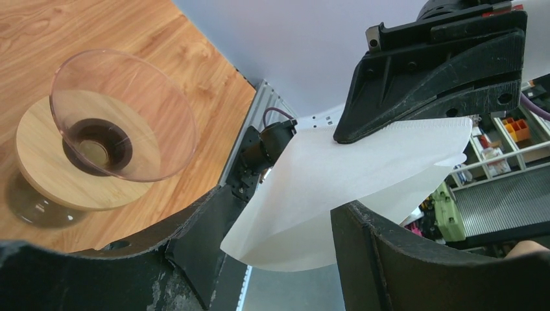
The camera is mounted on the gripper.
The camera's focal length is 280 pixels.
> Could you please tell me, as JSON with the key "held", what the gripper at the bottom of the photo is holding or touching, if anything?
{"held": "white paper filter"}
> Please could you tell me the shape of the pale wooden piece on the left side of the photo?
Round, like a disc
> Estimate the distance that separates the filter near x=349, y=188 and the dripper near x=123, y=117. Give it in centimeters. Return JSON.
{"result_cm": 26.2}
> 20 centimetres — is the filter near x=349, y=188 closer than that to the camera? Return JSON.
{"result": true}
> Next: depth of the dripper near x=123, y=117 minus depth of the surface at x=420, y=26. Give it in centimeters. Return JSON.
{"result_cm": 9.6}
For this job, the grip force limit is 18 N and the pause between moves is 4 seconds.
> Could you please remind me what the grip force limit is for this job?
18 N
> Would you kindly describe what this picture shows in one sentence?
A black gripper holds a white paper filter that another black gripper is also touching, beside a clear cone on a round wooden stand on a wood-grain table.
